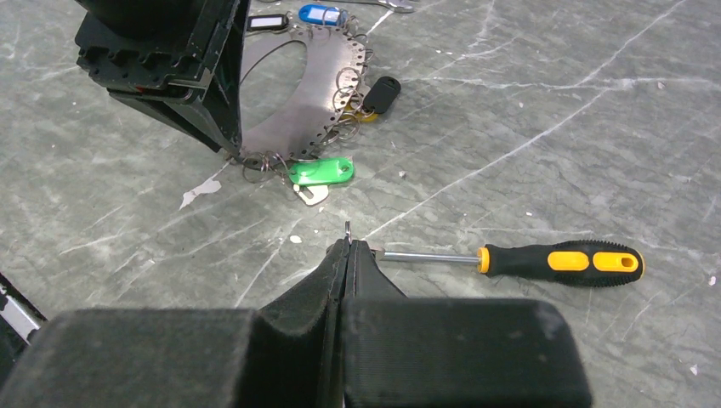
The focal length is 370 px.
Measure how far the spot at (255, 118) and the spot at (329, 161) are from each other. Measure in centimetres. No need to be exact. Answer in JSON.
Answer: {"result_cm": 8}
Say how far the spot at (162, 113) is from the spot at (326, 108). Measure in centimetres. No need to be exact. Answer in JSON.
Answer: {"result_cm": 13}
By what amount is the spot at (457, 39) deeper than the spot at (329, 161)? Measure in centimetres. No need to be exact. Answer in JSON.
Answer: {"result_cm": 8}
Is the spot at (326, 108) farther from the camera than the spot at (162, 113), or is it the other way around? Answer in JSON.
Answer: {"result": "spot at (326, 108)"}
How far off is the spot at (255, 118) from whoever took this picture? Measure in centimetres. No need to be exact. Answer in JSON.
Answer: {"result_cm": 31}
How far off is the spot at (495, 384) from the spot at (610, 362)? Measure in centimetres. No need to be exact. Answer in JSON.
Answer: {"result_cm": 26}
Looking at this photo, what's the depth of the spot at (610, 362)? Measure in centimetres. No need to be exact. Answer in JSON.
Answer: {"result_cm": 23}
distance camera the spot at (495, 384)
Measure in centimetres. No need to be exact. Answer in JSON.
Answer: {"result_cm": 3}
